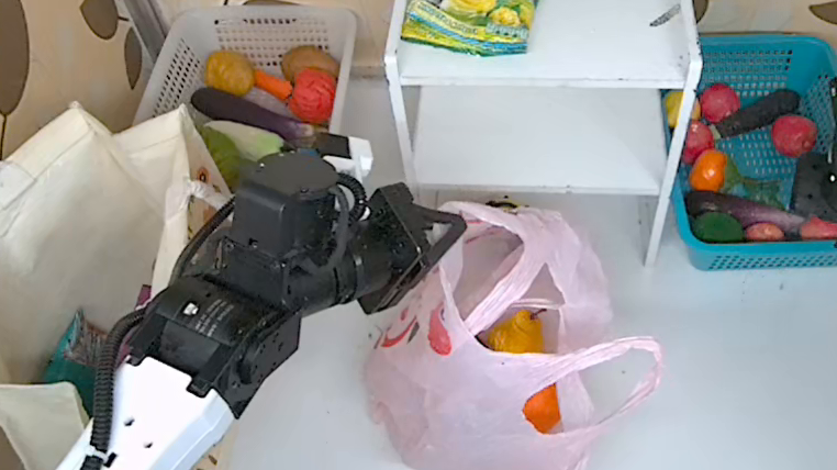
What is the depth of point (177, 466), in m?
0.472
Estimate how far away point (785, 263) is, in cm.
98.1
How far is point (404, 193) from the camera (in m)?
0.636
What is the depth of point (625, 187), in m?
0.895
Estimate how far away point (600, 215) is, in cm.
105.4
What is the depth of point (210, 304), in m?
0.508
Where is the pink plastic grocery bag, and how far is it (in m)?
(502, 362), 0.657 m
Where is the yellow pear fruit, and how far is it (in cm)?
(523, 333), 88.0 cm
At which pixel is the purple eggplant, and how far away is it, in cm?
(215, 104), 113.6 cm
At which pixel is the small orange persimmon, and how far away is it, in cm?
(707, 170), 104.5 cm
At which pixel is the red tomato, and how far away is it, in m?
(313, 93), 1.091 m
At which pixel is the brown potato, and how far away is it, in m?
(235, 75), 1.140 m
